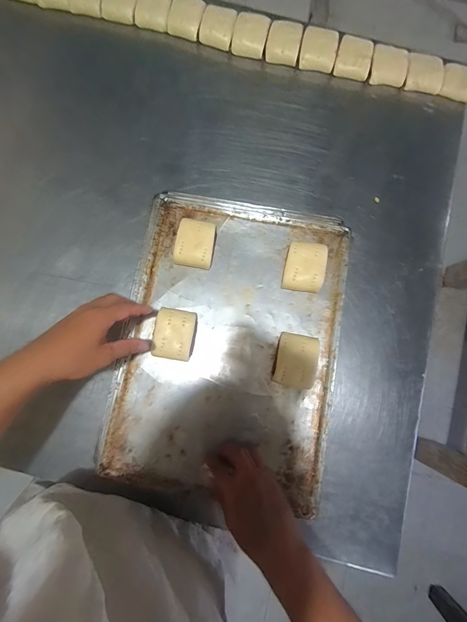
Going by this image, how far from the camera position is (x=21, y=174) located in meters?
0.56

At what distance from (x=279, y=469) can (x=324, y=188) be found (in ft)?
1.61

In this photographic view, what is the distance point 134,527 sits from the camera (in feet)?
1.16

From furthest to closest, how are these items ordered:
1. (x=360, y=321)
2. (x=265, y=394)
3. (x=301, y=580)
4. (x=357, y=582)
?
(x=357, y=582) > (x=360, y=321) > (x=265, y=394) > (x=301, y=580)

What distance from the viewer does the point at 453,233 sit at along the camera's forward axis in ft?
4.54

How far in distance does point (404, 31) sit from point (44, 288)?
2.20 metres

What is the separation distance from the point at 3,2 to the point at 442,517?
214.1cm

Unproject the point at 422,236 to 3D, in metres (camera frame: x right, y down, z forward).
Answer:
(0.341, -0.136, 0.537)

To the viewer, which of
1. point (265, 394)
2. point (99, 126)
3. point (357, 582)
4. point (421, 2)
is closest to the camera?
point (265, 394)

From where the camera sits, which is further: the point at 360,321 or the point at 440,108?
the point at 440,108

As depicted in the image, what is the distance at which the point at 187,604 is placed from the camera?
0.27m

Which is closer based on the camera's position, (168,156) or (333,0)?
(168,156)

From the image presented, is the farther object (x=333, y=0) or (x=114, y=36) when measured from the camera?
(x=333, y=0)

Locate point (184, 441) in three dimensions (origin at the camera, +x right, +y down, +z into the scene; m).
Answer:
(-0.075, 0.200, 0.453)

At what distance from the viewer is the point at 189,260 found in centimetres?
47.2

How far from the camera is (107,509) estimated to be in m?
0.36

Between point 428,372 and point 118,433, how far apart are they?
4.822ft

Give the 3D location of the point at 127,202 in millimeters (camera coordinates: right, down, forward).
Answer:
(-196, -202, 550)

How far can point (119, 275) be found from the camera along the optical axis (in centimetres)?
53.4

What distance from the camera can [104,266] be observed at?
533 mm

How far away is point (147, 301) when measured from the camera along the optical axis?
0.49m

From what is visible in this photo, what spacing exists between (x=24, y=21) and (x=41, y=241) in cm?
48.1

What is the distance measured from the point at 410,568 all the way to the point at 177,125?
73.23 inches
